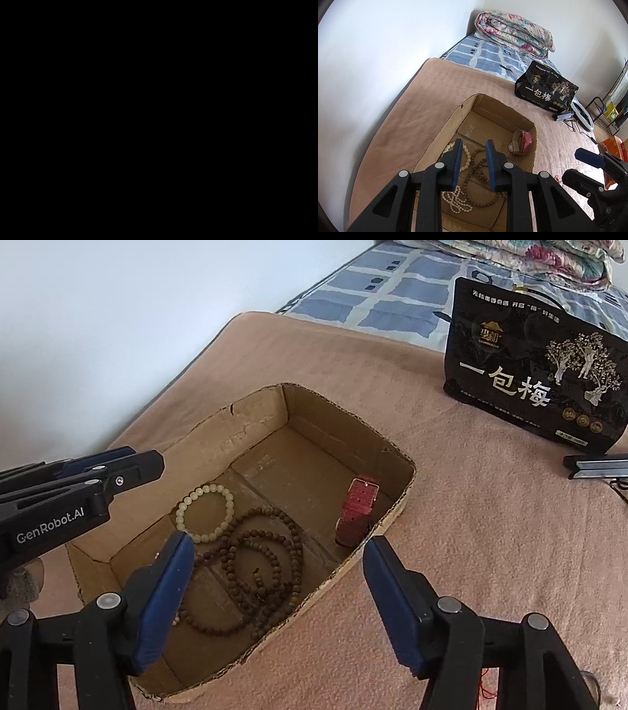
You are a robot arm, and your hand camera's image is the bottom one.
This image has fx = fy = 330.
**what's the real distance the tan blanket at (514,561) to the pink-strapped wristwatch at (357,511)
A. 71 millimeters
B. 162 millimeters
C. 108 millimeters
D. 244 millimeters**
B

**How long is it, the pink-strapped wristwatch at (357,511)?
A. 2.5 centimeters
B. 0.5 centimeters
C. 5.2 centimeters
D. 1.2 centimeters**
C

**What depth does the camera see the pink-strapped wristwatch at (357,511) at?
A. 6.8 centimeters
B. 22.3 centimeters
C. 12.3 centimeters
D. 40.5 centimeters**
B

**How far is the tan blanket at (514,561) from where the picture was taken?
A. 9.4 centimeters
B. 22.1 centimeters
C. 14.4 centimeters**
B

